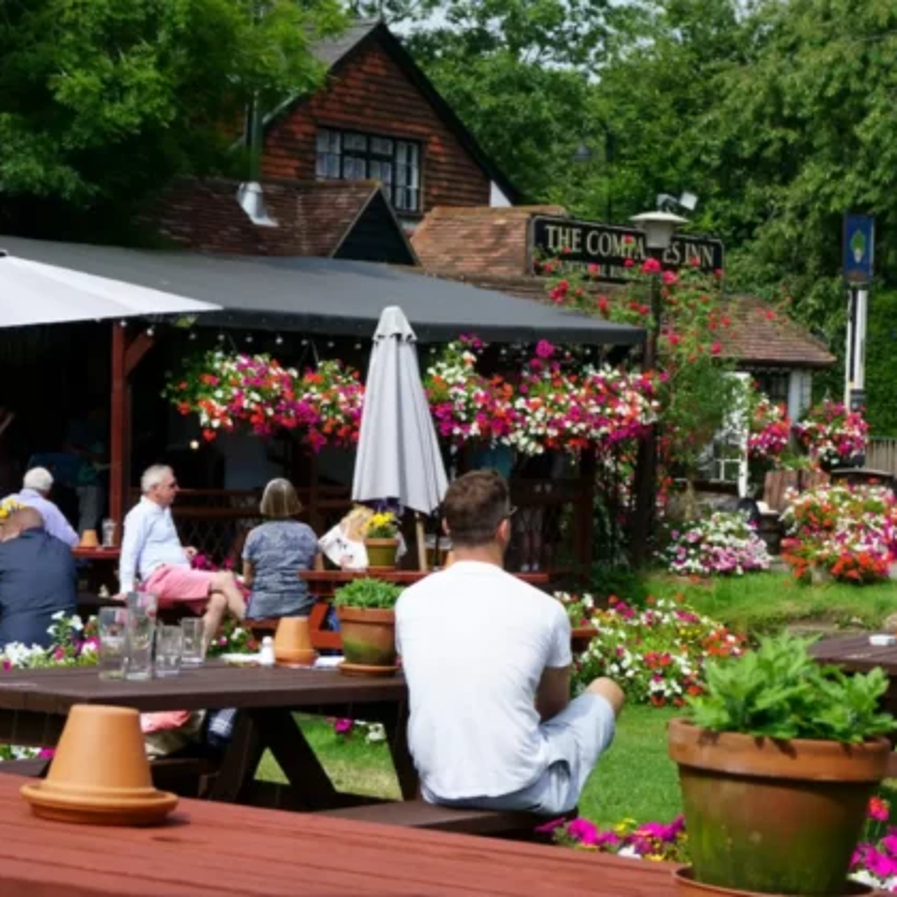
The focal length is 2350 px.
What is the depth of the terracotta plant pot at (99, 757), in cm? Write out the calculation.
Edges: (22, 795), (177, 796)
Real size ≈ 22.6 cm
Size in the image = √((177 - 22)² + (796 - 795)²) = 155 px
Distance = focal length × real size / size in the image = 2350 × 22.6 / 155 = 342.6 cm
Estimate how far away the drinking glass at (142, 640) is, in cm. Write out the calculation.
Edges: (142, 610), (138, 680)
Real size ≈ 20.9 cm
Size in the image = √((142 - 138)² + (680 - 610)²) = 70 px
Distance = focal length × real size / size in the image = 2350 × 20.9 / 70 = 701.6 cm
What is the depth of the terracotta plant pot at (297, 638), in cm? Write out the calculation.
Edges: (294, 616), (294, 666)
Real size ≈ 16.9 cm
Size in the image = 666 - 616 = 50 px
Distance = focal length × real size / size in the image = 2350 × 16.9 / 50 = 794.3 cm
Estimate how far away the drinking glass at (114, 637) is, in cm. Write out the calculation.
Edges: (112, 606), (112, 678)
Real size ≈ 21.6 cm
Size in the image = 678 - 606 = 72 px
Distance = focal length × real size / size in the image = 2350 × 21.6 / 72 = 705.0 cm
